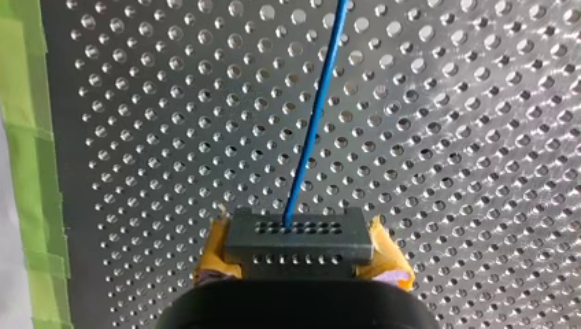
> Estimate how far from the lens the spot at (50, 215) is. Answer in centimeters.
36.0 cm.
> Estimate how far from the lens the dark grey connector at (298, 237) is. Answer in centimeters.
It's 11.7 cm away.
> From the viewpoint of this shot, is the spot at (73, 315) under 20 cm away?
No.
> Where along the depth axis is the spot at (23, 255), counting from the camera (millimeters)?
About 388 mm.
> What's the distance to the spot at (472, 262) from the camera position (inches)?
Approximately 13.1 in.
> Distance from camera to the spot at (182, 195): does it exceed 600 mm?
No.
